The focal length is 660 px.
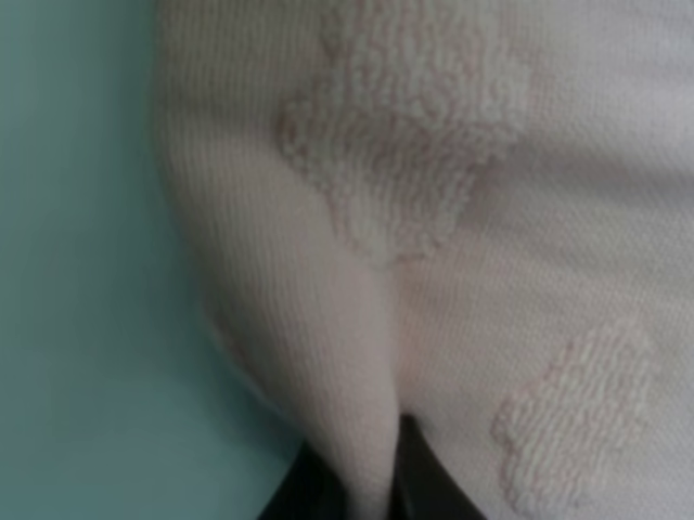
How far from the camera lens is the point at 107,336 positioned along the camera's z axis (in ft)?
0.388

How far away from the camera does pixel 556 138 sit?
106mm

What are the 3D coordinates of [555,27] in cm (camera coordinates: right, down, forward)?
(3.1, -3.6, 10.2)

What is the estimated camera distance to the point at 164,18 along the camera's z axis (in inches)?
3.96

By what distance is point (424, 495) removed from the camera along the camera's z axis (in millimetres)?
87

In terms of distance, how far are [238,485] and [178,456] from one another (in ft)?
0.042

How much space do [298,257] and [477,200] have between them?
0.102 ft

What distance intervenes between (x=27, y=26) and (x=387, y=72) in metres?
0.055

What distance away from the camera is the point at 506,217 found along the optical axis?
0.111 metres

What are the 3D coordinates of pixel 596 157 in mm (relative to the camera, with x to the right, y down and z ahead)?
(40, -17, 108)

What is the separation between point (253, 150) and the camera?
10.4 centimetres

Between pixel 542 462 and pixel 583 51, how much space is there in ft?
0.230

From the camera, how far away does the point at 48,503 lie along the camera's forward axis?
129 millimetres

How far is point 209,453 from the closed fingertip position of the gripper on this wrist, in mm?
30

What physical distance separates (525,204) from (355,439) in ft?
0.155

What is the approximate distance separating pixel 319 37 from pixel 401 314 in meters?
0.047

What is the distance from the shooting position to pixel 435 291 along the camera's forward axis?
4.46 inches

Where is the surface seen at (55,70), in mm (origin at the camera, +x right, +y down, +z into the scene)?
(-46, -30, 104)

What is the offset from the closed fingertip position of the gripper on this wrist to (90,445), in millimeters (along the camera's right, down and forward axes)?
(-51, 5, 6)

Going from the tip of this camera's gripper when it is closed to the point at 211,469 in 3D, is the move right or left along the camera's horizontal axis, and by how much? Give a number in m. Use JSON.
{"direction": "left", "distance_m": 0.029}

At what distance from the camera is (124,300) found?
0.117 meters
